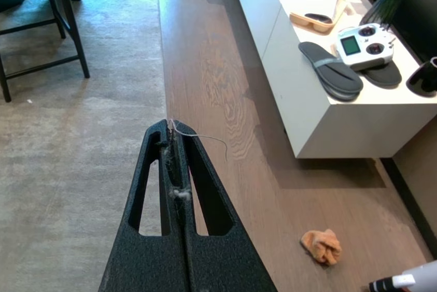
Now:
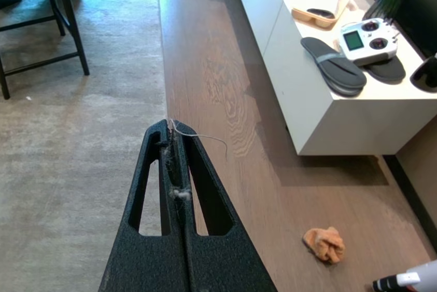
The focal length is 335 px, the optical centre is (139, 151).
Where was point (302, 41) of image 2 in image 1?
[300, 45]
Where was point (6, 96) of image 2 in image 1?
[8, 99]
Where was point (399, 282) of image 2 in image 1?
[395, 284]
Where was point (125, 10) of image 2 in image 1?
[125, 12]
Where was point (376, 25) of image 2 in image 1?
[372, 30]
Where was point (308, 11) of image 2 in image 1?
[306, 15]
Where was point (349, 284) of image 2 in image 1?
[346, 286]
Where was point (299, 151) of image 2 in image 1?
[297, 154]
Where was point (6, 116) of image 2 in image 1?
[7, 119]
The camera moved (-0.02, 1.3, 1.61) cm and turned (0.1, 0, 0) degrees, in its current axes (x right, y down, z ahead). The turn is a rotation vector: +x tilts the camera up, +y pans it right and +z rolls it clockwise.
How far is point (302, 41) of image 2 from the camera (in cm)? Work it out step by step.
Match in image 1: (300, 45)
Lens distortion: small
With the camera's turn undone = (300, 45) rotated by (-0.1, 0, 0) degrees = (300, 46)
Disparity in y = 46 - 41 = 5 px, too small to triangulate
Depth by eye: about 117.4 cm
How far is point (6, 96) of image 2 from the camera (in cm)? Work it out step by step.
Match in image 1: (8, 99)
Lens distortion: small
With the camera's turn undone = (8, 99) rotated by (-0.1, 0, 0) degrees = (8, 100)
Disparity in y = 100 - 96 = 4 px, too small to triangulate
Depth by eye: about 157.4 cm
